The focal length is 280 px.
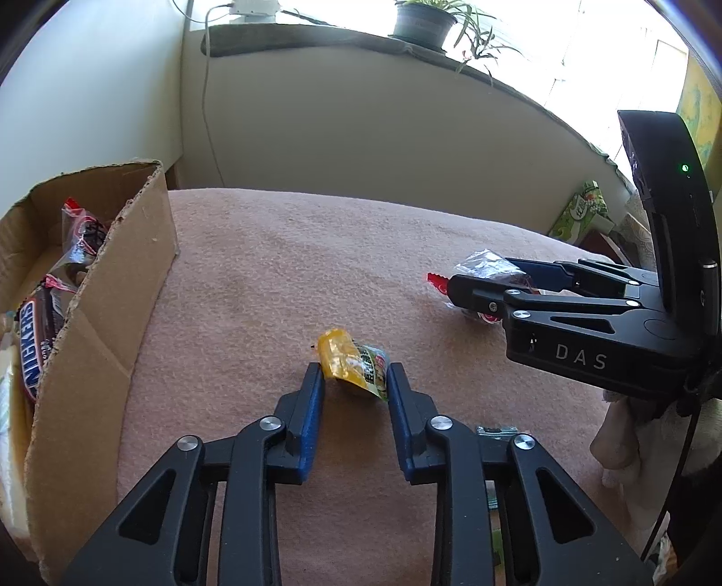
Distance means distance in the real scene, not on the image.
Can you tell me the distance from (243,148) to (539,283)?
0.609 metres

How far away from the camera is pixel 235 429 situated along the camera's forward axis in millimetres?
101

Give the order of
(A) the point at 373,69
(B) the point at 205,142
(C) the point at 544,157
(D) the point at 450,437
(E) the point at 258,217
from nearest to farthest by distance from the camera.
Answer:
(D) the point at 450,437, (E) the point at 258,217, (A) the point at 373,69, (B) the point at 205,142, (C) the point at 544,157

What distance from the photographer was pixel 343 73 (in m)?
0.425

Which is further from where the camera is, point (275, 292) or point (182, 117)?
point (182, 117)

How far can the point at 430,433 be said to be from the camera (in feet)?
0.243

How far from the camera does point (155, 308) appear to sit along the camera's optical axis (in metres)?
0.127

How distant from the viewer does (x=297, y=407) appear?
8.7 centimetres

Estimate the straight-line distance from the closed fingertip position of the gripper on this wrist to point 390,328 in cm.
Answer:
3.5

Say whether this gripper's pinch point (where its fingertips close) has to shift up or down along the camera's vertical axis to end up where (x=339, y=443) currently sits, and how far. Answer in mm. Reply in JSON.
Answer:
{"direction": "down", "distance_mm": 28}

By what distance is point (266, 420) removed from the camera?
0.079 m

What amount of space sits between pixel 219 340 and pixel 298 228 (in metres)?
0.100

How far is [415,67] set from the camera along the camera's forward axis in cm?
42.2

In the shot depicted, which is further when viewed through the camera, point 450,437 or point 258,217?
point 258,217

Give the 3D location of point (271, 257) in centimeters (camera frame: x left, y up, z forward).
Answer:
(5.3, 2.6, 16.8)

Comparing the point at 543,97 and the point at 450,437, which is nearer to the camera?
the point at 450,437

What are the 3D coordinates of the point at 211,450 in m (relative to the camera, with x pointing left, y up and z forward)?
(0.044, -0.047, 0.068)

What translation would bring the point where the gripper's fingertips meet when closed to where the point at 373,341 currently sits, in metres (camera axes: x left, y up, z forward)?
(-0.010, 0.012, 0.015)

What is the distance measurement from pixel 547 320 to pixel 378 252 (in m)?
0.128

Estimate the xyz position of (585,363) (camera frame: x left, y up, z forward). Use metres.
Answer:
(-0.081, -0.023, 0.070)

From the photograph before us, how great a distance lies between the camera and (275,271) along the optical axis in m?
0.162

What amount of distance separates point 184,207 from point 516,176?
2.649 ft

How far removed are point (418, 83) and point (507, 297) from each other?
0.572m

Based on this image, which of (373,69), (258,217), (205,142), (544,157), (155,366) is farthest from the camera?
(544,157)

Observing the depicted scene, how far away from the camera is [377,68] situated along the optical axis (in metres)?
0.421

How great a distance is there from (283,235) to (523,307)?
0.153 meters

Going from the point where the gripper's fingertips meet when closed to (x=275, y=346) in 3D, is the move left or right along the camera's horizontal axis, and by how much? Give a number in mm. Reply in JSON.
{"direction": "left", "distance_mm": 39}
